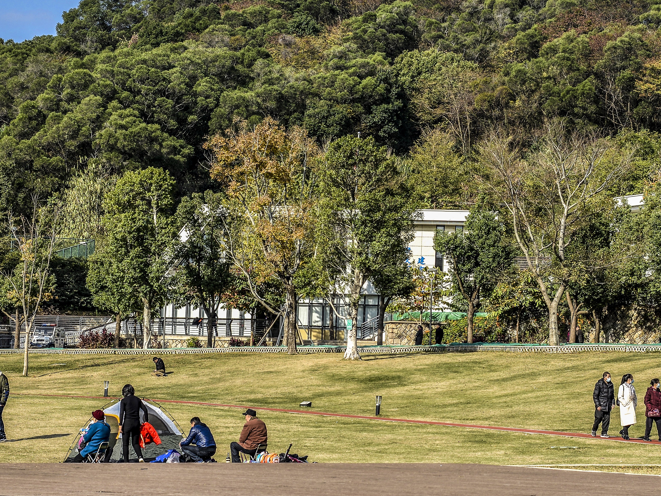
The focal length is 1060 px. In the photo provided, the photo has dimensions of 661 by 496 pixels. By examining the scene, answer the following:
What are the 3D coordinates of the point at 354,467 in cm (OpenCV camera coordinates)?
(42, 381, 1834)

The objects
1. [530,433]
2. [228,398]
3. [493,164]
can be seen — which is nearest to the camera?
[530,433]

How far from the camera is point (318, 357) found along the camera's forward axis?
58.1 meters

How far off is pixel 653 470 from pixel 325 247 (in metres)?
36.5

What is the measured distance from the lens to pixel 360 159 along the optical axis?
56602 mm

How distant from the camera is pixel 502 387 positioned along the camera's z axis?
46139 mm

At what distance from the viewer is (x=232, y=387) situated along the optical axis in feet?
163

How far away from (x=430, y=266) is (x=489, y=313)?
883cm

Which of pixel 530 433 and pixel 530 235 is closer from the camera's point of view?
pixel 530 433

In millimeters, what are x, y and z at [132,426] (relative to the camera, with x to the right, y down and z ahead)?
(-3973, 3596, 21248)

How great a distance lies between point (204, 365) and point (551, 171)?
23876 millimetres

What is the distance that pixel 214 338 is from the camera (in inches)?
2841

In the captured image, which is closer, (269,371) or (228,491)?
(228,491)

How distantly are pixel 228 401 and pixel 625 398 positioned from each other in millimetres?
18778

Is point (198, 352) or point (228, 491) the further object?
point (198, 352)

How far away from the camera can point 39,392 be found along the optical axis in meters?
47.5

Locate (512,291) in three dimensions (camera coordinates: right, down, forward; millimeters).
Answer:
(10867, 2619, 63315)

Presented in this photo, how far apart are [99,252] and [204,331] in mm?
13356

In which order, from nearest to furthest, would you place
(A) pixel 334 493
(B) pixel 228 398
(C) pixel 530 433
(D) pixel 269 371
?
1. (A) pixel 334 493
2. (C) pixel 530 433
3. (B) pixel 228 398
4. (D) pixel 269 371

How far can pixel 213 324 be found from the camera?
7137cm

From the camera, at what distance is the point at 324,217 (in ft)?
185

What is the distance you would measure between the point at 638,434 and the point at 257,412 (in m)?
14.4

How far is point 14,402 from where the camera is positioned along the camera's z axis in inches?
1658
